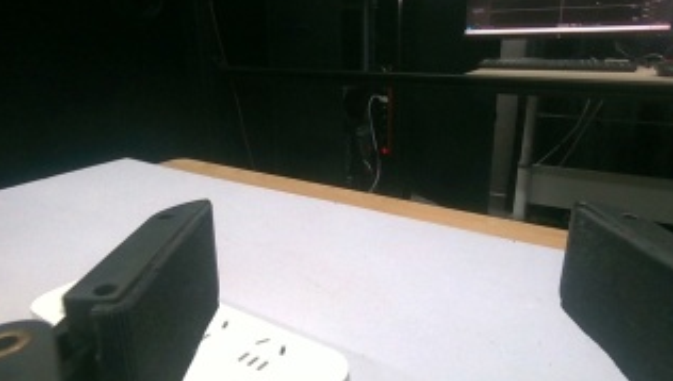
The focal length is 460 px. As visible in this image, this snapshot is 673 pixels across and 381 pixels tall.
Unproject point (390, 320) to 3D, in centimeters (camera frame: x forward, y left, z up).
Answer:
(32.1, -3.8, -9.0)

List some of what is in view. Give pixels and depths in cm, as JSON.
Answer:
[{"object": "power strip", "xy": [239, 373], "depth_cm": 22.5}]

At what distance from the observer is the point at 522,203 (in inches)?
69.60

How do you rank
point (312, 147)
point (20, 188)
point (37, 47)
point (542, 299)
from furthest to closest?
1. point (312, 147)
2. point (37, 47)
3. point (20, 188)
4. point (542, 299)

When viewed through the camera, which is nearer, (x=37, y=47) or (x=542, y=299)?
(x=542, y=299)

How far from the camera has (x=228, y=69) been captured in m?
1.609

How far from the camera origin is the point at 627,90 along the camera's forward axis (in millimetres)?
992

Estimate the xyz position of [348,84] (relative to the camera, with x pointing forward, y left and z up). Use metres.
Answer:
(1.306, -0.033, 0.300)

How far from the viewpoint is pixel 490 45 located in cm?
194.7

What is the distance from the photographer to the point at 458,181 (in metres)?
2.173

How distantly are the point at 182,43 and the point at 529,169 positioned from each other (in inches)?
53.30

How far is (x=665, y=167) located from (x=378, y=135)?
1.212 meters

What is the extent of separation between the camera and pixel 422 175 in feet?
7.626

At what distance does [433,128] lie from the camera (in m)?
2.223

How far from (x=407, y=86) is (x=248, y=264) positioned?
934mm

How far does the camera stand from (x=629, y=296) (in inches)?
3.17

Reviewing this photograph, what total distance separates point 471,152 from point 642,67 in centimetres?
80.9

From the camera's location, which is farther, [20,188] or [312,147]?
[312,147]
